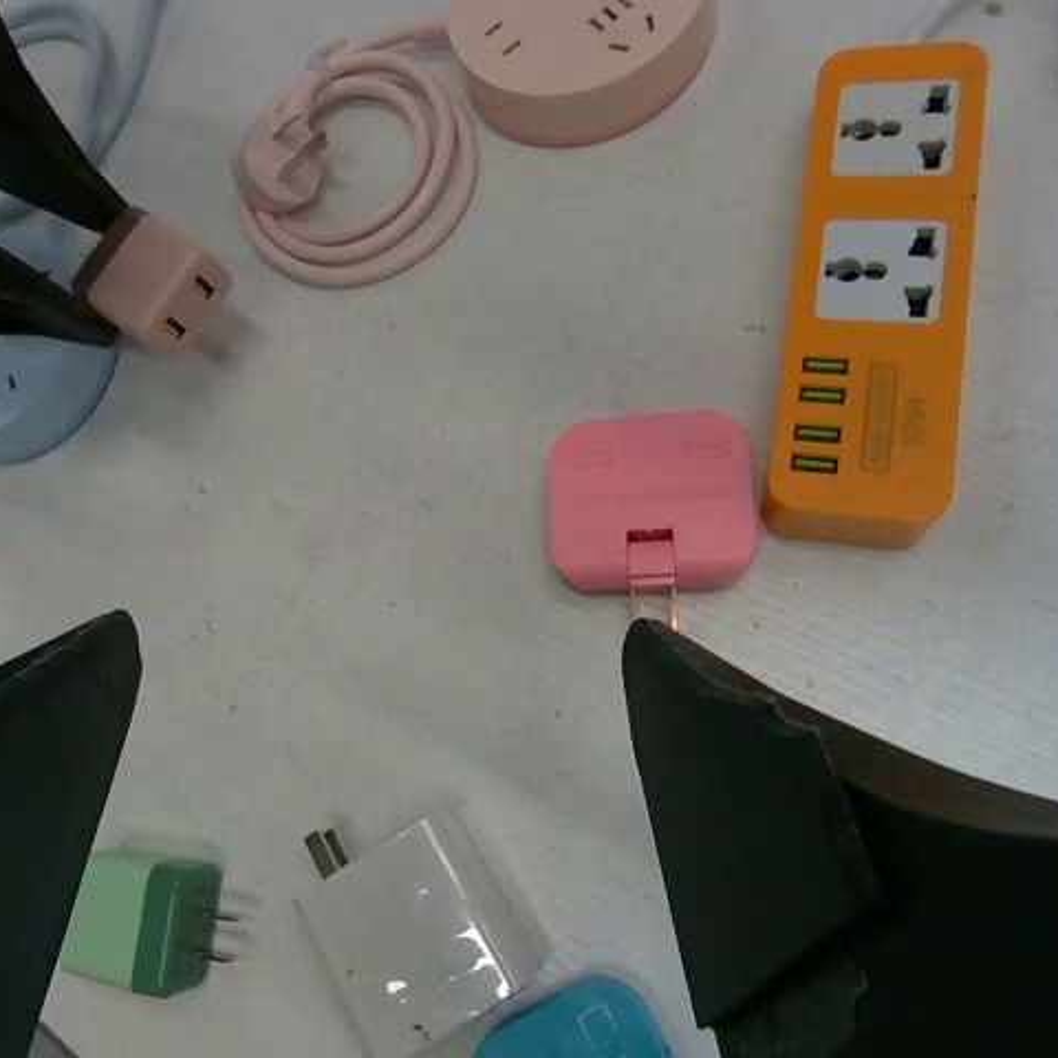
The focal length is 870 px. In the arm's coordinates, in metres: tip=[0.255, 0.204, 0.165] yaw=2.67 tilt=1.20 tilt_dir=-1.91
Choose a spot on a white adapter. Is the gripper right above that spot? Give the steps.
White adapter: pixel (426, 946)
Where the gripper would land: (544, 717)
Error right in the image ~ -0.033 m
Error up in the image ~ -0.068 m
Image right, in the arm's axes = (cos(yaw), sin(yaw)) = (cos(2.67), sin(2.67)) = (-0.891, 0.454)
Image up, in the arm's axes = (-sin(yaw), cos(yaw)) = (-0.454, -0.891)
Move = error right * image right + error up * image up = -0.033 * (-0.891, 0.454) + (-0.068) * (-0.454, -0.891) = (0.060, 0.046) m
Goal = tip + move = (0.255, 0.204) + (0.060, 0.046) = (0.315, 0.250) m
Length of the move = sqrt(0.060**2 + 0.046**2) = 0.076 m
Lined up (within 0.02 m)? 0.076 >= 0.02, so no
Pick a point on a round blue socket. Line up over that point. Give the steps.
Round blue socket: pixel (594, 1019)
Where the gripper would land: (544, 717)
Error right in the image ~ 0.014 m
Error up in the image ~ -0.087 m
Image right, in the arm's axes = (cos(yaw), sin(yaw)) = (cos(2.67), sin(2.67)) = (-0.891, 0.454)
Image up, in the arm's axes = (-sin(yaw), cos(yaw)) = (-0.454, -0.891)
Move = error right * image right + error up * image up = 0.014 * (-0.891, 0.454) + (-0.087) * (-0.454, -0.891) = (0.027, 0.084) m
Goal = tip + move = (0.255, 0.204) + (0.027, 0.084) = (0.282, 0.288) m
Length of the move = sqrt(0.027**2 + 0.084**2) = 0.088 m
Lined up to begin with (within 0.02 m)? 0.088 >= 0.02, so no
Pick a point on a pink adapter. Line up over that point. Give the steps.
Pink adapter: pixel (651, 508)
Where the gripper would land: (544, 717)
Error right in the image ~ 0.040 m
Error up in the image ~ 0.064 m
Image right, in the arm's axes = (cos(yaw), sin(yaw)) = (cos(2.67), sin(2.67)) = (-0.891, 0.454)
Image up, in the arm's axes = (-sin(yaw), cos(yaw)) = (-0.454, -0.891)
Move = error right * image right + error up * image up = 0.040 * (-0.891, 0.454) + 0.064 * (-0.454, -0.891) = (-0.065, -0.039) m
Goal = tip + move = (0.255, 0.204) + (-0.065, -0.039) = (0.190, 0.165) m
Length of the move = sqrt((-0.065)**2 + (-0.039)**2) = 0.076 m
Lined up to begin with (within 0.02 m)? 0.076 >= 0.02, so no
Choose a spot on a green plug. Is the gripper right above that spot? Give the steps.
Green plug: pixel (146, 915)
Where the gripper would land: (544, 717)
Error right in the image ~ -0.130 m
Error up in the image ~ -0.065 m
Image right, in the arm's axes = (cos(yaw), sin(yaw)) = (cos(2.67), sin(2.67)) = (-0.891, 0.454)
Image up, in the arm's axes = (-sin(yaw), cos(yaw)) = (-0.454, -0.891)
Move = error right * image right + error up * image up = -0.130 * (-0.891, 0.454) + (-0.065) * (-0.454, -0.891) = (0.145, -0.001) m
Goal = tip + move = (0.255, 0.204) + (0.145, -0.001) = (0.400, 0.203) m
Length of the move = sqrt(0.145**2 + (-0.001)**2) = 0.145 m
Lined up (within 0.02 m)? 0.145 >= 0.02, so no
